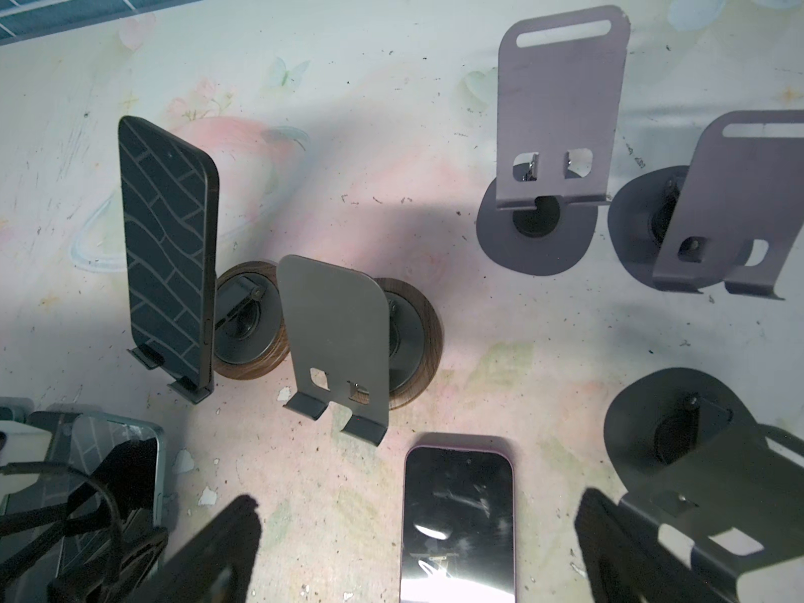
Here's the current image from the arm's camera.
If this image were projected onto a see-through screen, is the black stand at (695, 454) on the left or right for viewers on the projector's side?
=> Right.
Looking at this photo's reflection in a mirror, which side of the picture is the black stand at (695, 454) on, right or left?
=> Left.
